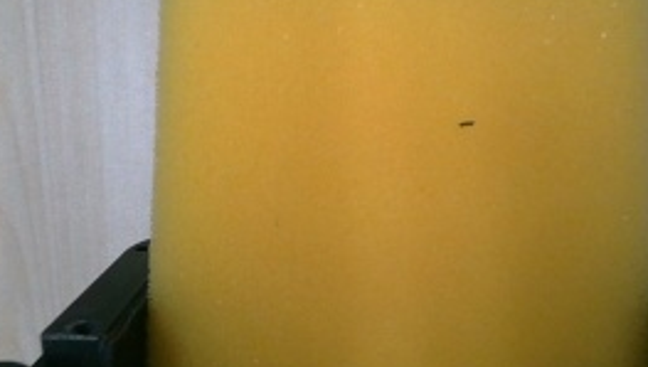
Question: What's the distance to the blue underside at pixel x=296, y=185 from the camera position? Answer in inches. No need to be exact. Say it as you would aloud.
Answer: Not visible.

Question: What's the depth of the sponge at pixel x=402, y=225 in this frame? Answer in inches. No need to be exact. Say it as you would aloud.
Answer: Three inches.

